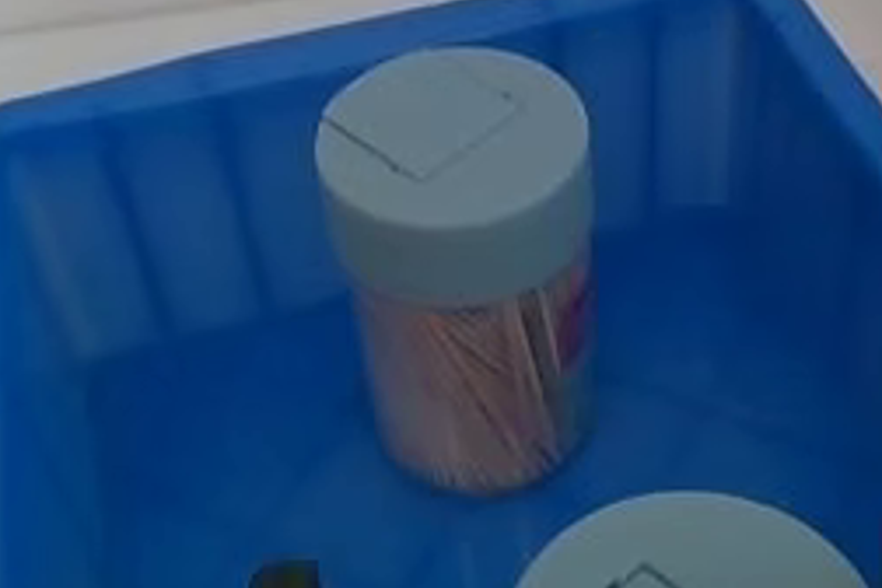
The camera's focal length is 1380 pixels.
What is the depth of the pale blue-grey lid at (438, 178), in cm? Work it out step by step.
Actual size: about 4.5 cm
Endpoints: (320, 178), (589, 178)
Apparent size = 589 - 320 = 269 px
Depth = focal length * actual size / apparent size = 1380 * 4.5 / 269 = 23.1 cm
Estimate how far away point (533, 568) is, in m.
0.175
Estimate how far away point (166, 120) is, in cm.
27.2
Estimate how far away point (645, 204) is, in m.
0.326
